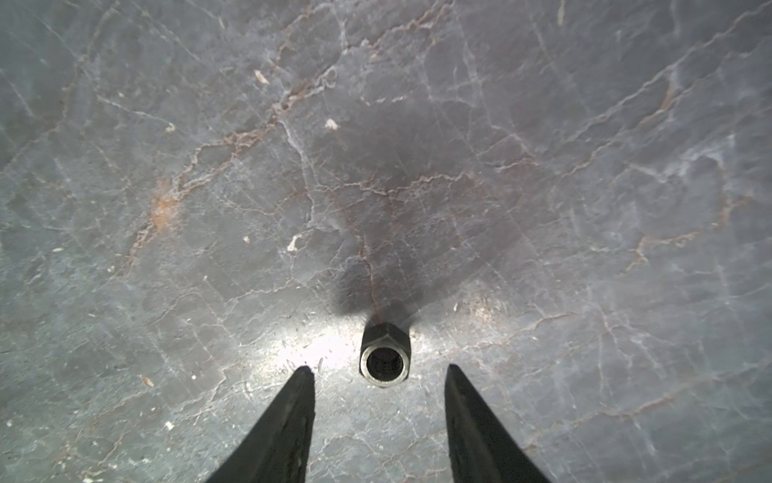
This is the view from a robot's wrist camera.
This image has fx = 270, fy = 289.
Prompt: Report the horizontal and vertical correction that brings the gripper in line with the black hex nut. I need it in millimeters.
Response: right 4 mm; up 3 mm

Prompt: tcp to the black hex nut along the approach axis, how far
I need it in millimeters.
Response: ~16 mm

